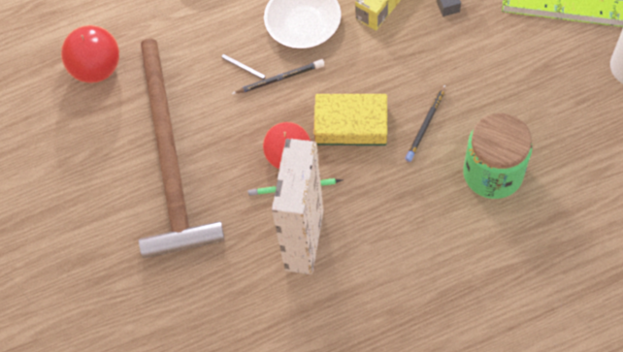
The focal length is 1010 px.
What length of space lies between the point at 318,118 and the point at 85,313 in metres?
0.404

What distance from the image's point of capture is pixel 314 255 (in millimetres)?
1317

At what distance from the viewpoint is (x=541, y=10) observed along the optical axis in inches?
57.23

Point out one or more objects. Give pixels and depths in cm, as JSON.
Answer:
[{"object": "box", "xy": [298, 206], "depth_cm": 113.9}, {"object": "pencil", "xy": [425, 124], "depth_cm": 139.3}]

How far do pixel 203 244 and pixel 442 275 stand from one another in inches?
12.43

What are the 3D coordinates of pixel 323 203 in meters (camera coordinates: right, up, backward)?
(0.016, -0.037, -1.360)

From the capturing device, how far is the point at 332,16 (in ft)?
4.837

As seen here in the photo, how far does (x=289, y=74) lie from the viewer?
4.720 ft

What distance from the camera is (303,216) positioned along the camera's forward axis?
1.143 meters

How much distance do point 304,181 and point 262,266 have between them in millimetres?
214

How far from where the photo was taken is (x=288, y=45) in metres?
1.443

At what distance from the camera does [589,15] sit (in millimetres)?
1446

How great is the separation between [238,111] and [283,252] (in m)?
0.262

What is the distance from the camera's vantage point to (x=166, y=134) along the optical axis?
1390 mm

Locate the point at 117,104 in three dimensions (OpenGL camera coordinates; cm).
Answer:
(-27.9, 10.3, -144.3)
